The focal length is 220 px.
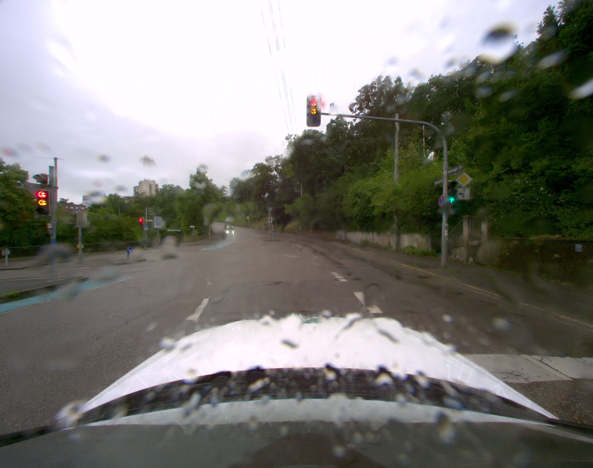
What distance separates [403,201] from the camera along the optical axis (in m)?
14.2

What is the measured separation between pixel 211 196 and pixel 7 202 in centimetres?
2088

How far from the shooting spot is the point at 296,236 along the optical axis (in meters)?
37.0

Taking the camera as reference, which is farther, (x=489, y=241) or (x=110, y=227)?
(x=110, y=227)

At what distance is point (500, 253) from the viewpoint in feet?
25.9

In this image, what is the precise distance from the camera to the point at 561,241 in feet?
19.9

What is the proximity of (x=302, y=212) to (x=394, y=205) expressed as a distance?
917 inches

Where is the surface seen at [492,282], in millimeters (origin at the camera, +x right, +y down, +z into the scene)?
(5416, 1377, 6265)

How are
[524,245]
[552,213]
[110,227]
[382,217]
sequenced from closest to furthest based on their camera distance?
[552,213]
[524,245]
[382,217]
[110,227]

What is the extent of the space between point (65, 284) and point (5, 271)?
9.48 meters

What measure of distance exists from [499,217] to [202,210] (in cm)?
3474

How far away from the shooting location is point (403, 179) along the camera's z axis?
13.2 m

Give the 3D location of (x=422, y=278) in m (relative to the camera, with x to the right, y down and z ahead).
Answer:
(4.01, 1.51, 7.30)

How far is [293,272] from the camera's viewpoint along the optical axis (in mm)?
8330

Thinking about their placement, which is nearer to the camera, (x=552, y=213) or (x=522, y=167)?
(x=552, y=213)

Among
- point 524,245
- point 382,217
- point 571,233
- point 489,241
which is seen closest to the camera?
point 571,233

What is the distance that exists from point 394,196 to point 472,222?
542 centimetres

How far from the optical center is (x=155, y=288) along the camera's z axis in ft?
21.0

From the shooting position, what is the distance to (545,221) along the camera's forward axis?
21.8 ft

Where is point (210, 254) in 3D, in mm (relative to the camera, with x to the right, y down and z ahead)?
(-6344, 1516, 15670)

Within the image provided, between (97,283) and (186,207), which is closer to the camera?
(97,283)

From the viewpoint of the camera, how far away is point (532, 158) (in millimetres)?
7125

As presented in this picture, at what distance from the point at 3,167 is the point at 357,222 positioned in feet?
112
